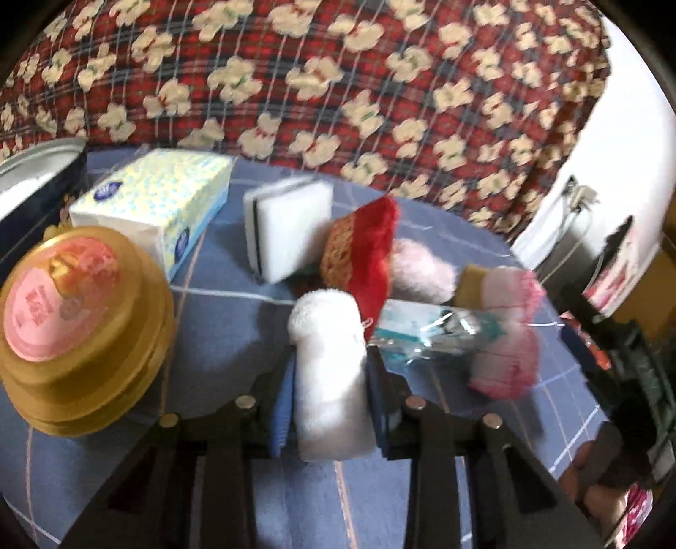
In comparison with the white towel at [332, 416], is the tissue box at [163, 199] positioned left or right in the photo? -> left
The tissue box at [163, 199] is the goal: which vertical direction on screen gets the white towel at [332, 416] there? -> up
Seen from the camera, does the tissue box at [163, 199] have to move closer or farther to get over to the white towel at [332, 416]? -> closer
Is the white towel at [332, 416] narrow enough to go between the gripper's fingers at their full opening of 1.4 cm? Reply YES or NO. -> NO.
